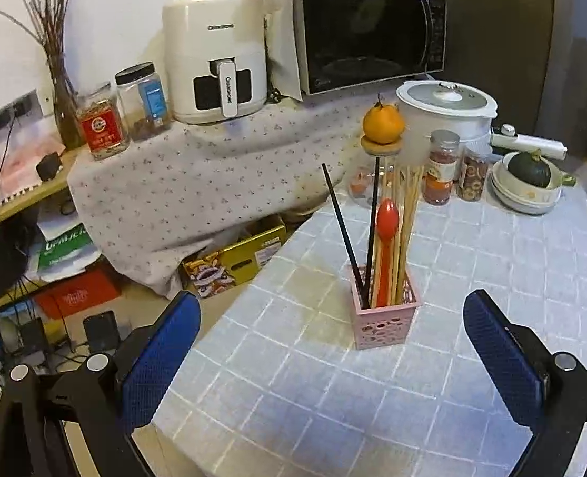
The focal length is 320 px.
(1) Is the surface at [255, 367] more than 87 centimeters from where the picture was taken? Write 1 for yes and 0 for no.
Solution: 0
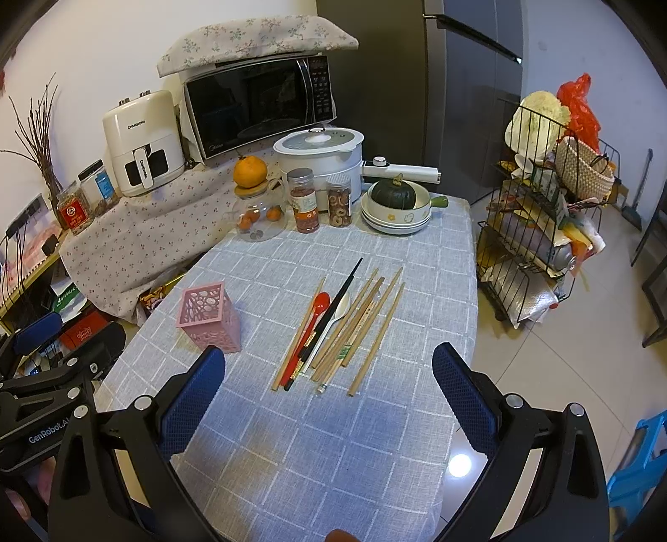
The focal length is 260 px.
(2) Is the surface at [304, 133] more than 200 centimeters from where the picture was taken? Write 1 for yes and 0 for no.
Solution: 0
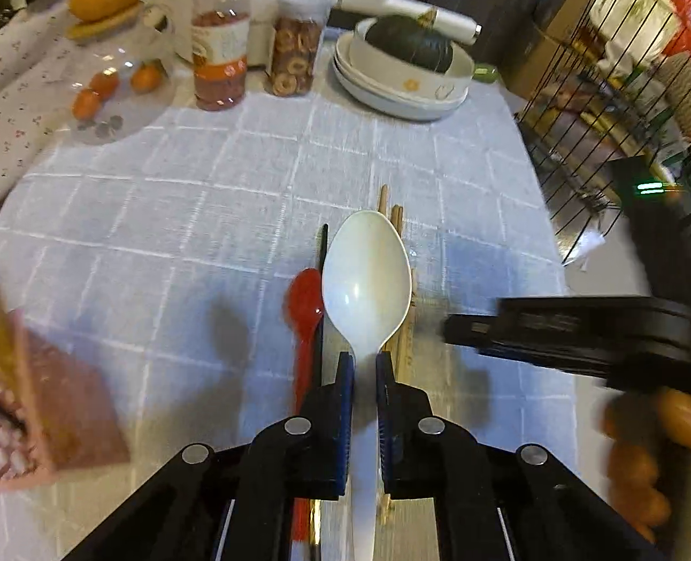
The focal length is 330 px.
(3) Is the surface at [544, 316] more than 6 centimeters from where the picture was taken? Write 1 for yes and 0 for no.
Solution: 1
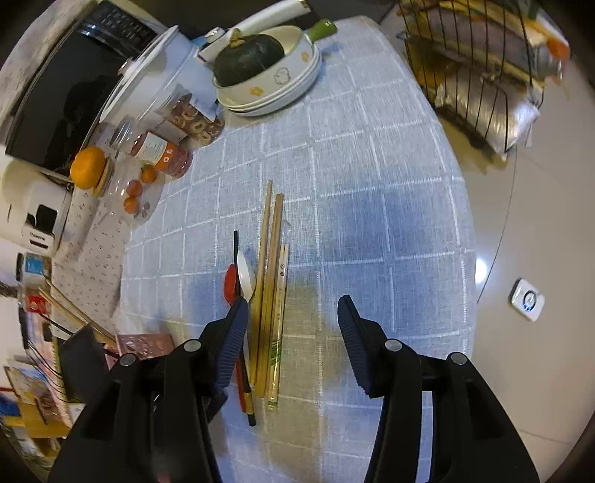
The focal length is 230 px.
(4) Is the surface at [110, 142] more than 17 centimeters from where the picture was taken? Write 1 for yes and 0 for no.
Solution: 1
